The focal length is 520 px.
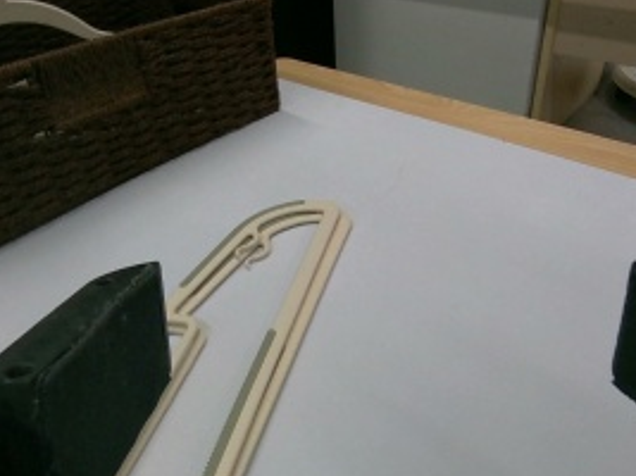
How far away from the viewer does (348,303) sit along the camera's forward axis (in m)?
0.328

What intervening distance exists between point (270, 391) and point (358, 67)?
1.626 metres

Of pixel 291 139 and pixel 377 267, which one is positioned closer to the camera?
pixel 377 267

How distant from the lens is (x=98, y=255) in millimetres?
394

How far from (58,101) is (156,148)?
3.65 inches

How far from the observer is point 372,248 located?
0.368m

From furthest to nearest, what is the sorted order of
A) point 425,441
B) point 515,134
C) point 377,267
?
1. point 515,134
2. point 377,267
3. point 425,441

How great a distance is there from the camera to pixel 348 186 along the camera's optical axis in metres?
0.433

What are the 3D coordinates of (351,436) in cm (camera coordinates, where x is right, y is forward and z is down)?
(1.7, 25.4, 9.9)

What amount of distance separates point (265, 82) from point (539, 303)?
354mm

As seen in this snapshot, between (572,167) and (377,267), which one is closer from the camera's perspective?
(377,267)

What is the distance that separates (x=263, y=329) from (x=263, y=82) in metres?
0.304

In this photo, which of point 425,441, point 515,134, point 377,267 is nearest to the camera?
point 425,441

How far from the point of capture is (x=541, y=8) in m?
1.319

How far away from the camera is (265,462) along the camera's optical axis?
9.80 inches

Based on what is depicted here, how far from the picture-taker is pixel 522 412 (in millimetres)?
253

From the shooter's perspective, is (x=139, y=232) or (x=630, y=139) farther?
(x=630, y=139)

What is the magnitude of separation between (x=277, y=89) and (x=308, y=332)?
32.3 cm

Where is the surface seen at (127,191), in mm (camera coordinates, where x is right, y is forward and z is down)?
(-166, 463, -40)

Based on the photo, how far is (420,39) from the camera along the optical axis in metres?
1.569

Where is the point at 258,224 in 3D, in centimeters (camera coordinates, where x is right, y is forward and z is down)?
(-4.4, 39.4, -1.0)

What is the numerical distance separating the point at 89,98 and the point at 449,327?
0.324 m

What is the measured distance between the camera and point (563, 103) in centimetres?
161.3
